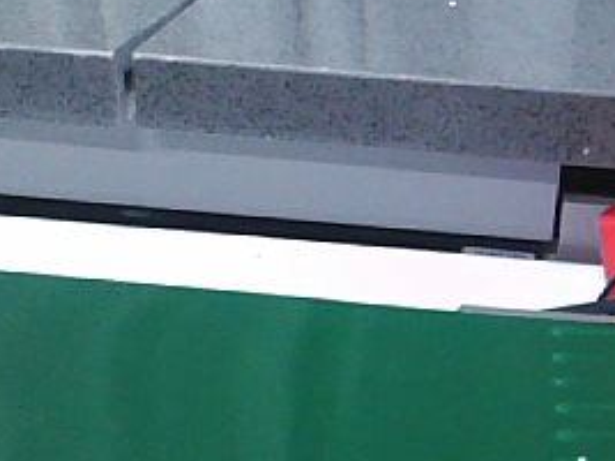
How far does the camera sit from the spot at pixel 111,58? 58.6 cm
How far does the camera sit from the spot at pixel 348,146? 58.2 cm
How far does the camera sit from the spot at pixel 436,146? 57.1 cm
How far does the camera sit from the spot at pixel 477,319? 38.4 cm
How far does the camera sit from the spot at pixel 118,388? 34.7 cm
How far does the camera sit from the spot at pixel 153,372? 35.5 cm
